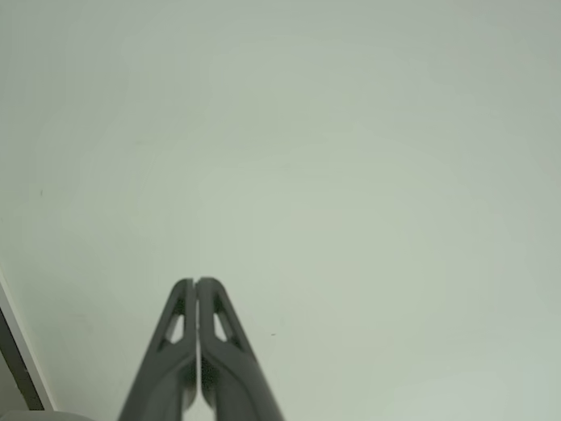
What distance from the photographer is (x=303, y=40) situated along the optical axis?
1.911 feet

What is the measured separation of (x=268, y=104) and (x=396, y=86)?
7.12 inches

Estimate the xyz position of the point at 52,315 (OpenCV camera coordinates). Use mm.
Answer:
(-457, 210, 709)

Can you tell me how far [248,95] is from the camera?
23.59 inches

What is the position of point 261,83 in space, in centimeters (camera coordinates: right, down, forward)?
(-3.0, -18.1, 59.6)

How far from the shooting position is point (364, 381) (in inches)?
35.14

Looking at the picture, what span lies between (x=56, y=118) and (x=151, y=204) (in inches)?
7.85

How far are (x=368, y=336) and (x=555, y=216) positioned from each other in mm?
373

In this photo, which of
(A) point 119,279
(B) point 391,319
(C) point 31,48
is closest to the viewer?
(C) point 31,48

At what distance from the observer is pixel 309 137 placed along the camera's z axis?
64.1cm

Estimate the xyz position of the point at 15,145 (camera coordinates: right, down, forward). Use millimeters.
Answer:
(-414, -110, 564)

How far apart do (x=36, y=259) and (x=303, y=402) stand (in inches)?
26.26

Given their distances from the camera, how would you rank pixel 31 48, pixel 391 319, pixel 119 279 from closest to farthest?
pixel 31 48 < pixel 119 279 < pixel 391 319

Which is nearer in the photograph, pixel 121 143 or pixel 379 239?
pixel 121 143

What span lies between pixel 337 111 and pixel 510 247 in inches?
16.00

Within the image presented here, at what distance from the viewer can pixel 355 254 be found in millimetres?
743

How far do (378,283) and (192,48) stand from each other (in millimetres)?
518

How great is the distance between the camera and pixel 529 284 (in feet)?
2.685

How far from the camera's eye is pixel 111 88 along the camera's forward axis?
21.99 inches

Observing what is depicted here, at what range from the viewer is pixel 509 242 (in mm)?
771

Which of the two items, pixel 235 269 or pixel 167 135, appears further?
pixel 235 269

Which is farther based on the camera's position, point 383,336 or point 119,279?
point 383,336

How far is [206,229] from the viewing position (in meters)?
0.679
